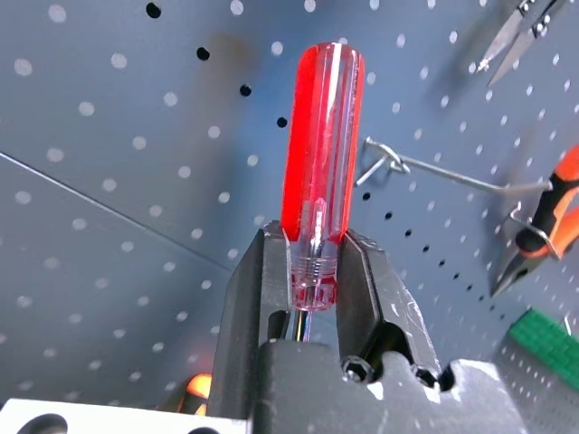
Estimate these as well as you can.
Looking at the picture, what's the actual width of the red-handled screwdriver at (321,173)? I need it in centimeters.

The red-handled screwdriver at (321,173) is approximately 2.1 centimeters in width.

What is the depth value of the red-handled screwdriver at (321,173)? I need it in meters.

In camera coordinates, the red-handled screwdriver at (321,173) has a depth of 0.105 meters.

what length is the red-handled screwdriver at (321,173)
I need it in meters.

The true length of the red-handled screwdriver at (321,173), not its pixel size, is 0.081 meters.

